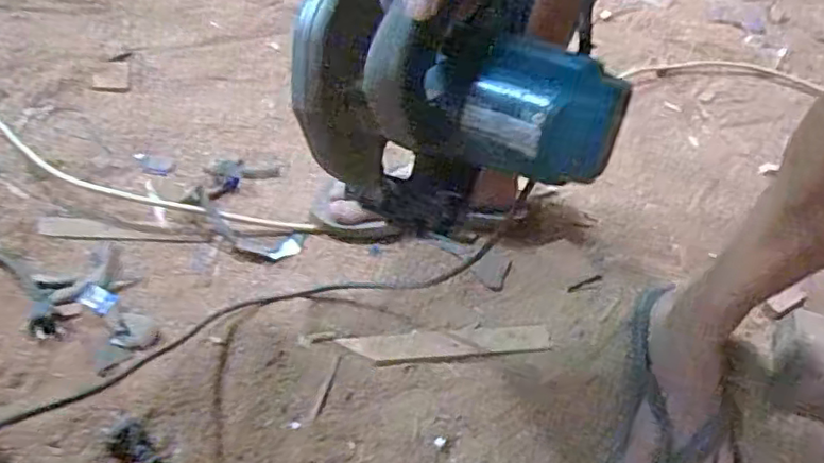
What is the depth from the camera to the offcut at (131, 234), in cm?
79.2
